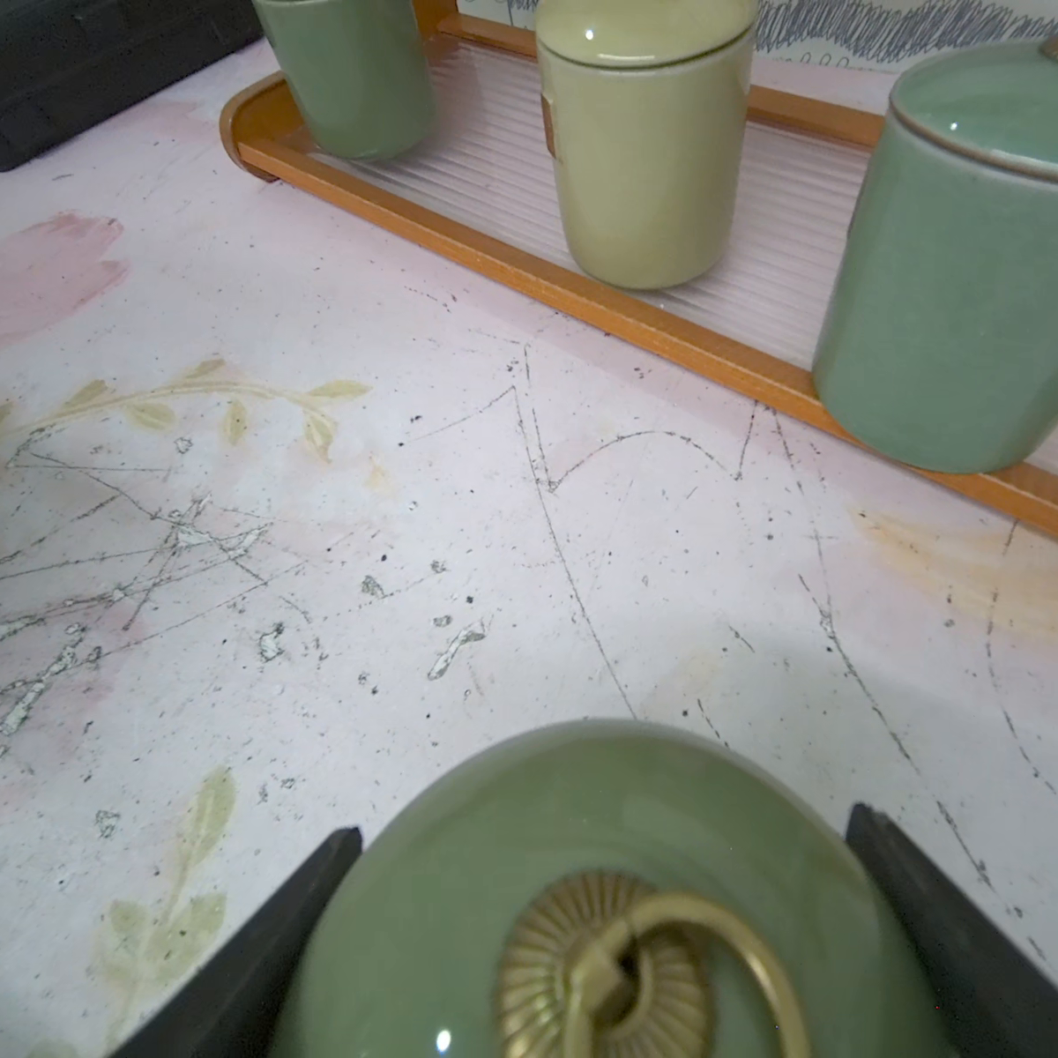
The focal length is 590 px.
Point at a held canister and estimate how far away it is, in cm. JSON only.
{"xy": [588, 852], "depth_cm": 6.7}
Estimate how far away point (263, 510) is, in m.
0.239
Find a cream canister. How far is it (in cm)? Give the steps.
Pixel: (644, 156)
Edges: (549, 145), (742, 145)
Apparent size = 742 - 549 = 193 px
Actual size ≈ 7.4 cm
Depth = focal length · actual size / apparent size = 590 · 7.4 / 193 = 22.6 cm
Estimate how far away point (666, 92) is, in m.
0.197
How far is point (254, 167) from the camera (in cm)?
35.4
